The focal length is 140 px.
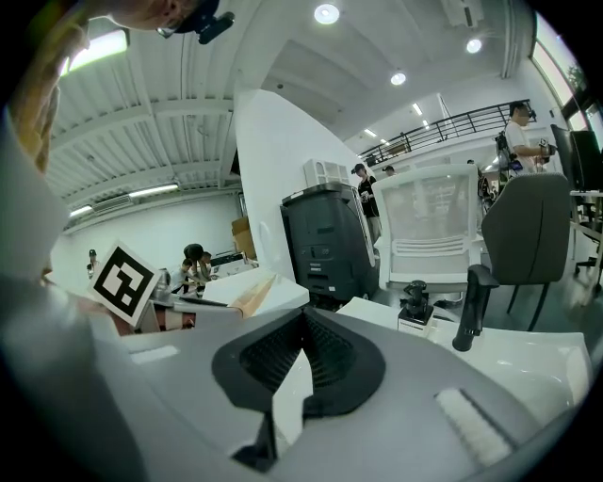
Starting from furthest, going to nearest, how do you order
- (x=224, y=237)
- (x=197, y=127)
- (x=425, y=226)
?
(x=224, y=237)
(x=197, y=127)
(x=425, y=226)

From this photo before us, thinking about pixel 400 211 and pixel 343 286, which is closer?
pixel 400 211

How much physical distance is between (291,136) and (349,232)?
7.563 ft

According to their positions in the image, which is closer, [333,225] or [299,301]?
[299,301]

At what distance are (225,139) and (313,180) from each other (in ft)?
5.281

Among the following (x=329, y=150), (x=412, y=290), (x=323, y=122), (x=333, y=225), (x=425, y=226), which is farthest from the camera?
(x=323, y=122)

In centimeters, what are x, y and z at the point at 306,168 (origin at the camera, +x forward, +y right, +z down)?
(240.4, 6.4, -126.6)

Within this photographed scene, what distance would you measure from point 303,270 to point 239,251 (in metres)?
1.414

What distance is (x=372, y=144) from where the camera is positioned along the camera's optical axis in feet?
16.113

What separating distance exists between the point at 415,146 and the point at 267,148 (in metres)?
5.334

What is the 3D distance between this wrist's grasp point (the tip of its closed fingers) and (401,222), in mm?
655

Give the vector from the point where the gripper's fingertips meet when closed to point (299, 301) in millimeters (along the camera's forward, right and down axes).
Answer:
(441, -9, 206)

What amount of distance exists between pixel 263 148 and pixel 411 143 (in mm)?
5421

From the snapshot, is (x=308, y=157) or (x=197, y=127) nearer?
(x=197, y=127)

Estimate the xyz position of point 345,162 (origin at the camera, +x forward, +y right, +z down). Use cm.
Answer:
(306.7, 100.2, -180.3)

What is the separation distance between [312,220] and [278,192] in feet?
1.430

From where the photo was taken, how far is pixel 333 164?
2566 millimetres

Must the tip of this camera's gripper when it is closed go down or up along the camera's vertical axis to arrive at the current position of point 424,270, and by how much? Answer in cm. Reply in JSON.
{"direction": "down", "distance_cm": 9.3}

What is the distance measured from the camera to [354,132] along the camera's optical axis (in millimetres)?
4776

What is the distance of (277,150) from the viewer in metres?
2.090

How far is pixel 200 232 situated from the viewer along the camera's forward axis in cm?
339.7

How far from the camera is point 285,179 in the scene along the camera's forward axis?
2.184 metres

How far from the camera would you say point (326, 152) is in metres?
2.745

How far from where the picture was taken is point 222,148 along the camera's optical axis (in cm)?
206.7

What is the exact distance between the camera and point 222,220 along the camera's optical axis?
12.293 ft

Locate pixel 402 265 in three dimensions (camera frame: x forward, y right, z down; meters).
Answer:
(0.591, 0.476, 0.133)

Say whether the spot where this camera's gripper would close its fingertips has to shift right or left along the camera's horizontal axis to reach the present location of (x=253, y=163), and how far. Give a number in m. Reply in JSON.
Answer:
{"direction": "left", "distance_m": 0.417}
